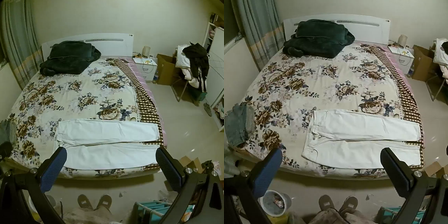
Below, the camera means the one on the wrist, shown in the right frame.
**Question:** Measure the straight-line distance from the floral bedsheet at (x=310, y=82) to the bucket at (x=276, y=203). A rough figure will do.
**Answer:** around 47 inches

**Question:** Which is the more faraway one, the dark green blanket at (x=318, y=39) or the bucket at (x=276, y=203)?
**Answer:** the dark green blanket

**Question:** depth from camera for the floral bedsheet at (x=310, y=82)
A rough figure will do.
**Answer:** around 42 inches

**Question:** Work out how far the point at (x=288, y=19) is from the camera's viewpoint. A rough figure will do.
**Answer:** around 56 inches

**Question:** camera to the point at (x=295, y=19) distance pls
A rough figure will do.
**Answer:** around 57 inches

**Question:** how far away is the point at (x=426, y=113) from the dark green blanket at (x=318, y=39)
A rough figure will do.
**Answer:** around 74 inches

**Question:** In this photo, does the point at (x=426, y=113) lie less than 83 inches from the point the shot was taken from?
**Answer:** yes

